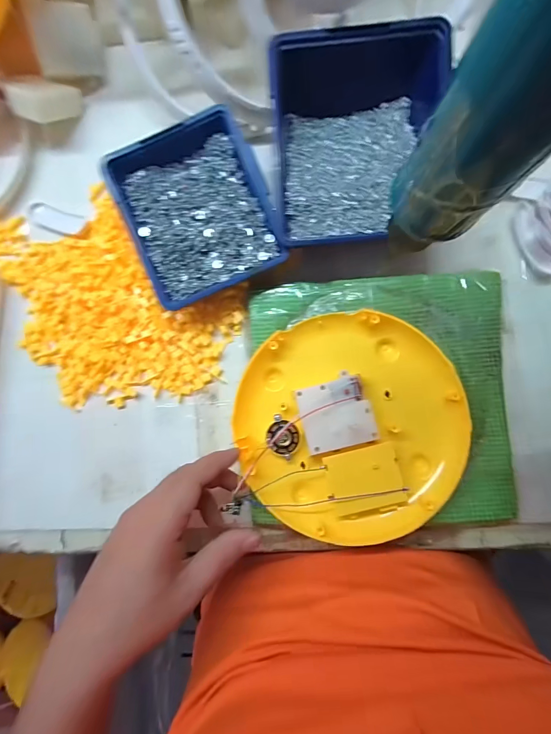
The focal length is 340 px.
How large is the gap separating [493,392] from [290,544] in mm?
227

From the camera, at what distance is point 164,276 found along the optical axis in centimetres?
30.0

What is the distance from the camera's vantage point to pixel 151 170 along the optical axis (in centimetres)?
30.4

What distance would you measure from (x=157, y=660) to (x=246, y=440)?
0.65 meters

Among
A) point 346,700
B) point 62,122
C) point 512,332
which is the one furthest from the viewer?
point 62,122

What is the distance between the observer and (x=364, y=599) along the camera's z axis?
26.7 centimetres

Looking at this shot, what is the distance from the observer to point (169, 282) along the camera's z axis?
301 millimetres

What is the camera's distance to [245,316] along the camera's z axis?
0.33 metres

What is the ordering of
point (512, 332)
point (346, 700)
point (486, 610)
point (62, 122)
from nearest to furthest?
1. point (346, 700)
2. point (486, 610)
3. point (512, 332)
4. point (62, 122)

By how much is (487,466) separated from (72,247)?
43.8cm

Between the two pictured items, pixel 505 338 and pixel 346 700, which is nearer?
pixel 346 700

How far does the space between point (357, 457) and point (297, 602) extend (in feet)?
0.41

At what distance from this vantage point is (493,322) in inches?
11.89

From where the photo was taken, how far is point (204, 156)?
0.30 meters

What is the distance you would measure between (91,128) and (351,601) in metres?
0.52

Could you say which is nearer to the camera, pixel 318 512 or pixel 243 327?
pixel 318 512

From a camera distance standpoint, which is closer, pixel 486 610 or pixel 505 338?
pixel 486 610

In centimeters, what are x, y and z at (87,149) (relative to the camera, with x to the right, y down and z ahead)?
(-20.3, -23.4, 37.1)

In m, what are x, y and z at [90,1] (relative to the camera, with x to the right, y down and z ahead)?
(-0.188, -0.373, 0.351)

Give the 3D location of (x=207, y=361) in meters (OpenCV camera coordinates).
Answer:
(-0.065, -0.005, 0.333)

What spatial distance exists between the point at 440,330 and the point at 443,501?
0.14 meters

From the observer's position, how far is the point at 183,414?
33.1cm

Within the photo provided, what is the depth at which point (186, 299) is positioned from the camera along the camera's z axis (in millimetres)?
301
